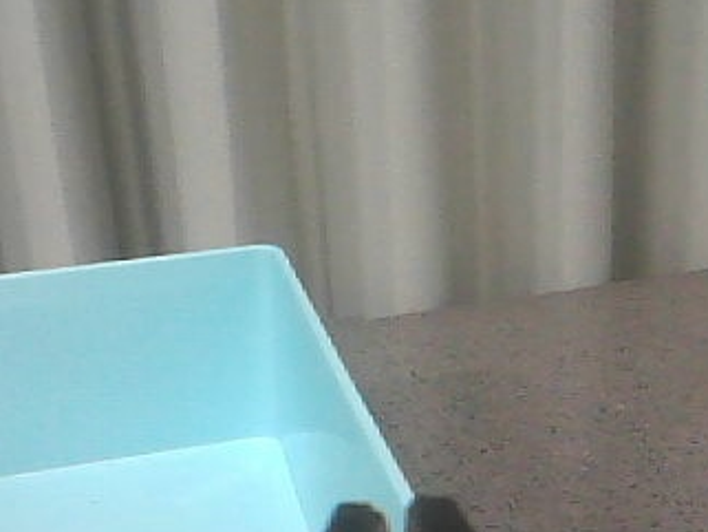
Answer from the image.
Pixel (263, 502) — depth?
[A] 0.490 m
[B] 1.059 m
[A] 0.490 m

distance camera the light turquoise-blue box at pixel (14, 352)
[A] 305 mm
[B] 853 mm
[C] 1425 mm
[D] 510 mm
[D] 510 mm

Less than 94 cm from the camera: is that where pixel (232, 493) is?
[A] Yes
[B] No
[A] Yes

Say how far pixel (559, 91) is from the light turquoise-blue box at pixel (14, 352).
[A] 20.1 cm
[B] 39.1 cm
[B] 39.1 cm

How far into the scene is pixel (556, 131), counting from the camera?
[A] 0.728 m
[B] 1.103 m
[A] 0.728 m

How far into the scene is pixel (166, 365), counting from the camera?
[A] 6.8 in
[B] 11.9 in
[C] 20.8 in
[C] 20.8 in

